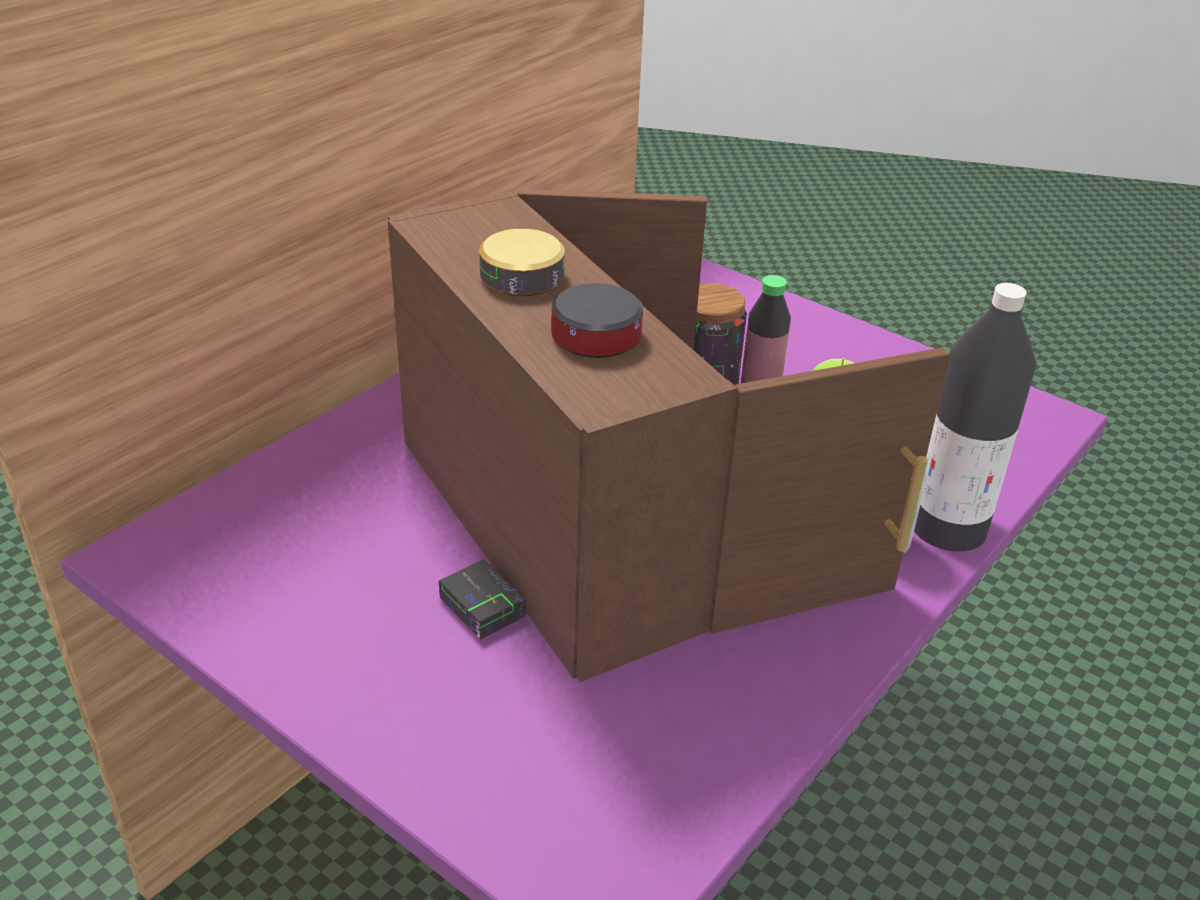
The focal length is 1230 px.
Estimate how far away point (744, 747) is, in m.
1.151
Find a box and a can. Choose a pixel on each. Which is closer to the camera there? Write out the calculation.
Box: pixel (482, 598), depth ≈ 126.3 cm
Can: pixel (596, 320), depth ≈ 110.9 cm
Depths: 110.9 < 126.3
Closer: can
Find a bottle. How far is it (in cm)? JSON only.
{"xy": [976, 425], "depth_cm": 128.5}
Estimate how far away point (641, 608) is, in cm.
119.4
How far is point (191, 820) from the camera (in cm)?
173.1
